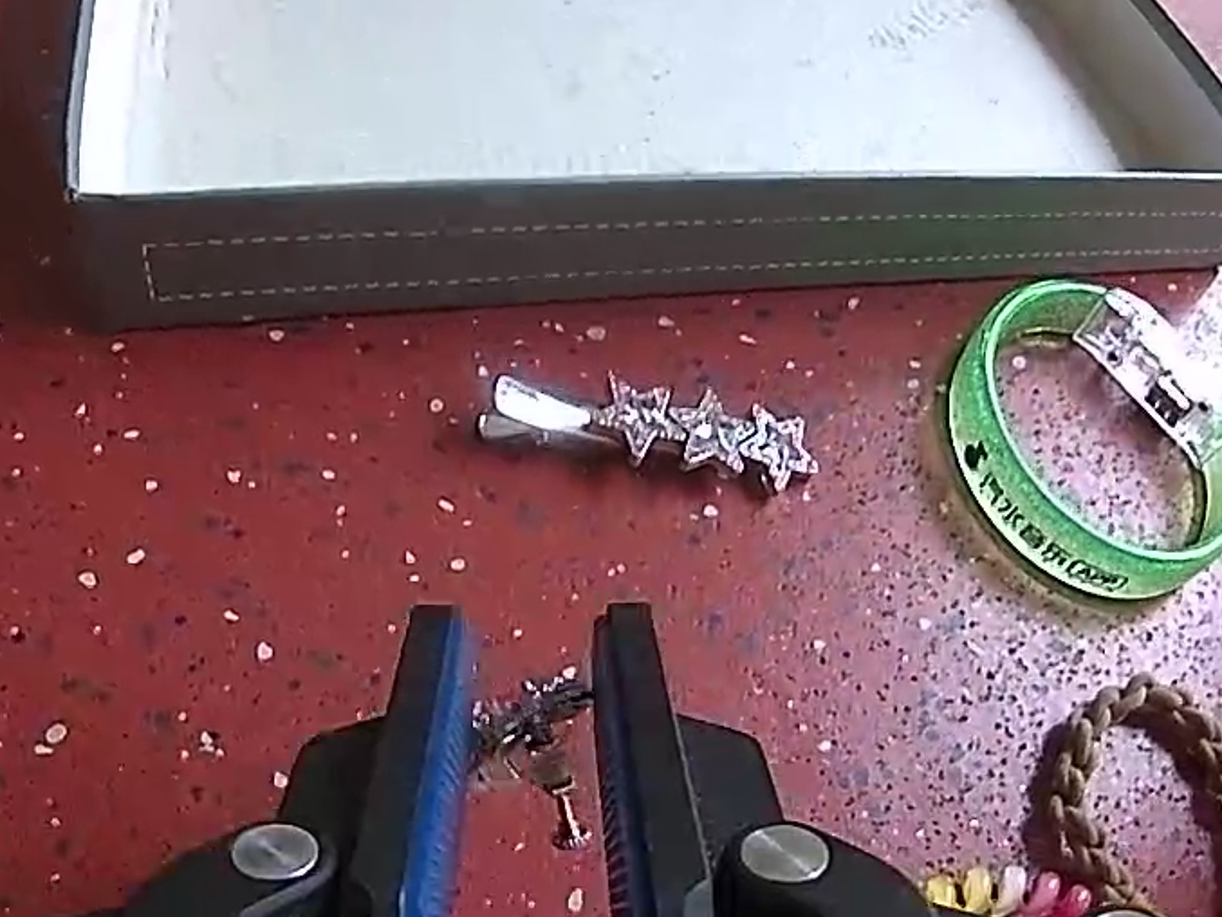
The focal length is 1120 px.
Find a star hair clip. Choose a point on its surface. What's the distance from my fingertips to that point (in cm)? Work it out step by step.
Where the fingertips would meet: pixel (531, 641), depth: about 13.1 cm
Star hair clip: pixel (768, 450), depth: about 20.2 cm
Ahead = object depth - fingertip depth = 20.2 - 13.1 = 7.1 cm
Right of the fingertips: about 4.3 cm
Down from the fingertips: about -1.6 cm
Distance = sqrt(ahead^2 + right^2 + down^2) = sqrt(7.1^2 + 4.3^2 + (-1.6)^2) = 8.5 cm
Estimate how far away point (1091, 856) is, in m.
0.159
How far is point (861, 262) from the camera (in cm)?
22.9
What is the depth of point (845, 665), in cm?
18.4
